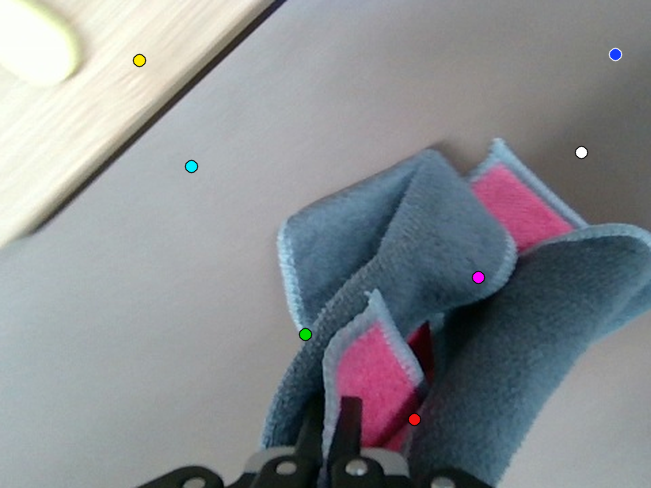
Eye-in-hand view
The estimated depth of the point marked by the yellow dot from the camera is 20.0 cm.
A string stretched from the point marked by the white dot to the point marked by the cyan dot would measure 15.8 cm.
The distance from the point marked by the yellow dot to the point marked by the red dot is 16.0 cm.
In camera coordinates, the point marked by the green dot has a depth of 23.3 cm.
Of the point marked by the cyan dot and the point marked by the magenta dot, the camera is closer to the point marked by the magenta dot.
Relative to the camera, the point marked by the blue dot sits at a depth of 18.3 cm.
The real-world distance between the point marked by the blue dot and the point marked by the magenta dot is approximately 9.8 cm.
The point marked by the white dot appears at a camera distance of 19.7 cm.
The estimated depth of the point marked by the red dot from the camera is 14.9 cm.
